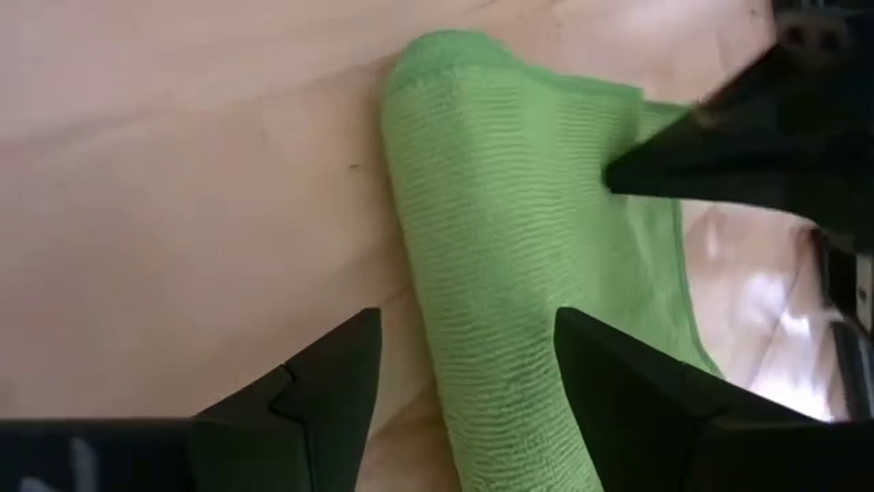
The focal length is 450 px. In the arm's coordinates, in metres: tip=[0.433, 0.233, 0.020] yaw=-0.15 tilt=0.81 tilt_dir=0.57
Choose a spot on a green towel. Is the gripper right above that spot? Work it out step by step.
Green towel: pixel (505, 131)
Going straight down, the gripper lands at: (455, 324)
Gap right in the picture ≈ 0.011 m
Gap up in the picture ≈ 0.052 m
Picture right, in the arm's axes = (cos(yaw), sin(yaw)) = (cos(-0.15), sin(-0.15)) = (0.989, -0.149)
Picture up, in the arm's axes = (-sin(yaw), cos(yaw)) = (0.149, 0.989)
Move = gap right * picture right + gap up * picture up = 0.011 * (0.989, -0.149) + 0.052 * (0.149, 0.989) = (0.019, 0.050) m
Goal = tip + move = (0.433, 0.233) + (0.019, 0.050) = (0.452, 0.283) m
Length of the move = sqrt(0.019^2 + 0.050^2) = 0.053 m
Lined up (within 0.02 m)? 0.053 >= 0.02, so no
